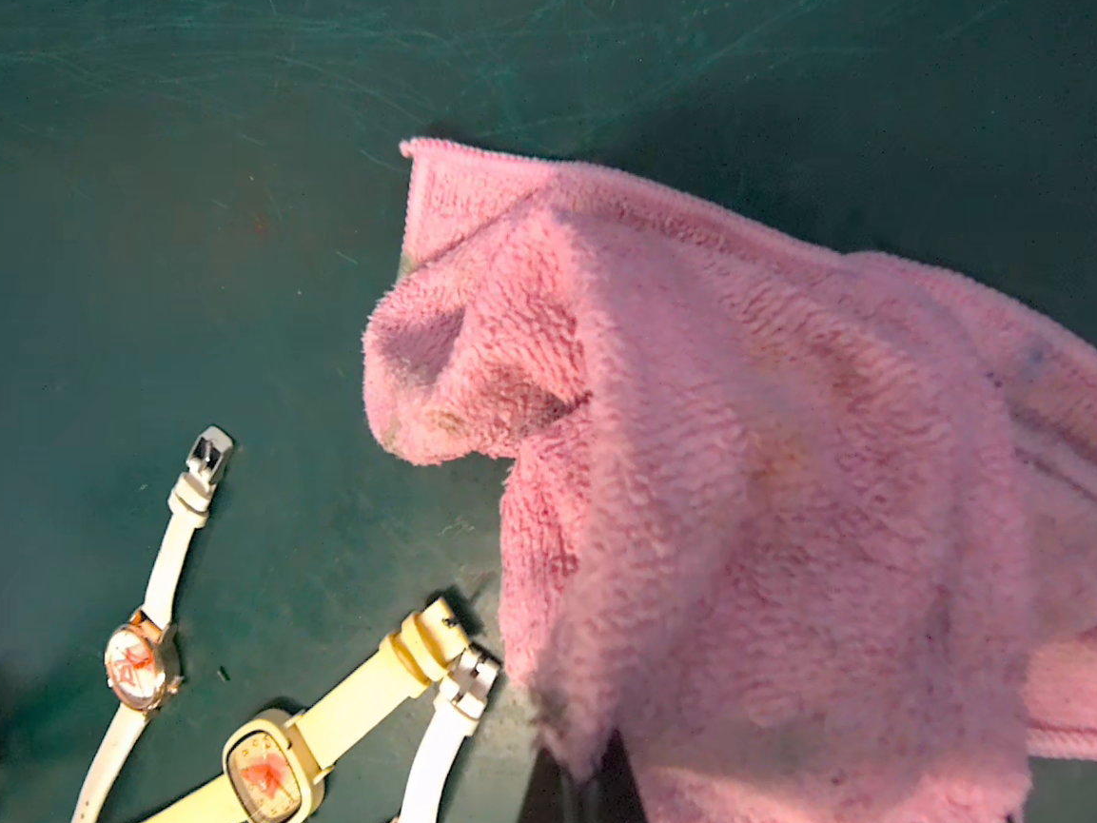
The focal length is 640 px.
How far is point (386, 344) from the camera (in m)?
0.163
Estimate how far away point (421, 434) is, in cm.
15.4
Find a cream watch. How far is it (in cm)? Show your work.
Position in the image: (284, 749)
Edges: (248, 722), (316, 807)
Span in pixels = √((316 - 248)² + (807 - 722)²) = 109 px
Real span ≈ 3.4 cm
Depth = focal length · real span / span in pixels = 640 · 3.4 / 109 = 20.0 cm
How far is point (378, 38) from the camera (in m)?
0.183
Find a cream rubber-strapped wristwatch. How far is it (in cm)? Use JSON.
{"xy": [139, 654], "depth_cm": 22.5}
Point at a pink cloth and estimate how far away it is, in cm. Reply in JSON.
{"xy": [1084, 574], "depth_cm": 11.9}
